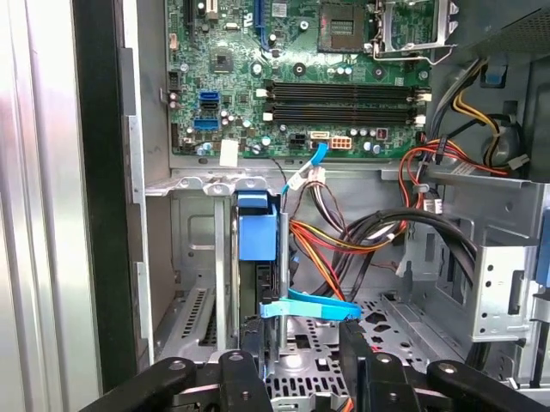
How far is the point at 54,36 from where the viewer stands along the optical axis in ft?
1.038

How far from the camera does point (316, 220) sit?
352 millimetres

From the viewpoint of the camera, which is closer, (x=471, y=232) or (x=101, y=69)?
(x=101, y=69)

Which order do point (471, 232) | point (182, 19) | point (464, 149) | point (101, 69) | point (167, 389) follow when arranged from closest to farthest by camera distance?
point (167, 389) < point (101, 69) < point (471, 232) < point (182, 19) < point (464, 149)

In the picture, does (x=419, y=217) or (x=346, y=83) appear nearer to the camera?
(x=419, y=217)

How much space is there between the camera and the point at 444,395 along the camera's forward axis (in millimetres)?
102

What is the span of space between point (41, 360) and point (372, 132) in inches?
16.60

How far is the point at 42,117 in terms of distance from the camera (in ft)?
1.075

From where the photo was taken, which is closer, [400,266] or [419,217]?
[419,217]

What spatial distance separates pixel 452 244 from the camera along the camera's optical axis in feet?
0.843

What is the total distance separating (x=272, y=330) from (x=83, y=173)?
5.45 inches

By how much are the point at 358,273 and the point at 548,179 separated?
0.198 meters

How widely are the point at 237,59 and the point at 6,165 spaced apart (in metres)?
0.250

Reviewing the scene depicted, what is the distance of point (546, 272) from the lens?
0.195m

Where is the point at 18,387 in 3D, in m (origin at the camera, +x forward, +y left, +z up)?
(0.367, 0.280, -0.194)

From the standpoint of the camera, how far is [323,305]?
20.5 centimetres

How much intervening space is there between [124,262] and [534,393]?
263 millimetres

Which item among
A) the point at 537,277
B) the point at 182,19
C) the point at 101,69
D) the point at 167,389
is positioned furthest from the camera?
the point at 182,19

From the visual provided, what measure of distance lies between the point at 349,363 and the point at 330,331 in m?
0.183

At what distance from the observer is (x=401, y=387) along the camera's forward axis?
9.0 cm

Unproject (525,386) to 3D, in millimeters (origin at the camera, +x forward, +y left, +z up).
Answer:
(219, -163, -115)

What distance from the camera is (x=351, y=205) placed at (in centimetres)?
35.4

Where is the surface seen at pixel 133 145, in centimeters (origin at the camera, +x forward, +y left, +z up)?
(17.3, 7.2, 3.3)
